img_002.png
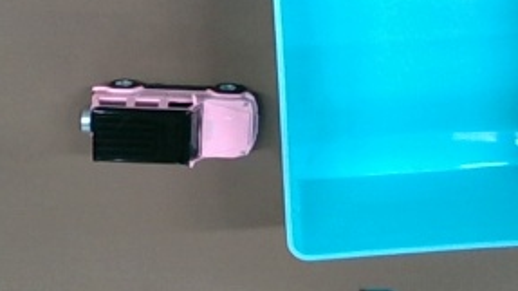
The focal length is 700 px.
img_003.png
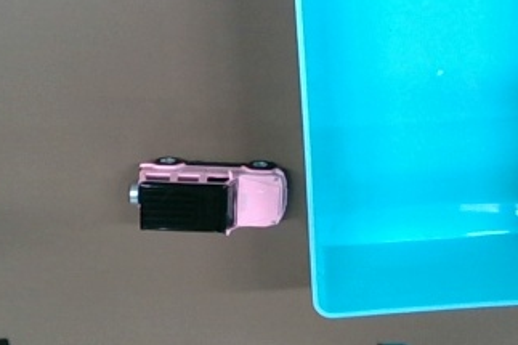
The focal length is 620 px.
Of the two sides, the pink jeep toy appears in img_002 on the left.
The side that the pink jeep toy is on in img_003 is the left.
